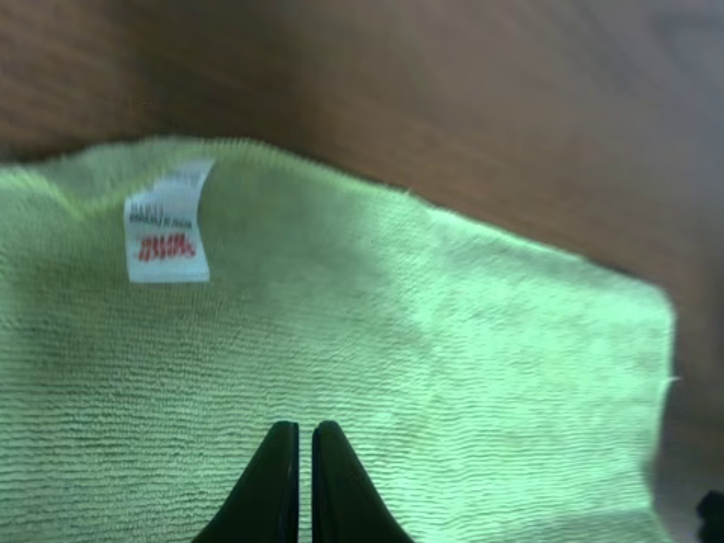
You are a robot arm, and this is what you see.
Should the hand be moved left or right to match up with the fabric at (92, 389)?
left

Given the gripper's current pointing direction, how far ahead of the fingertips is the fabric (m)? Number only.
0.026

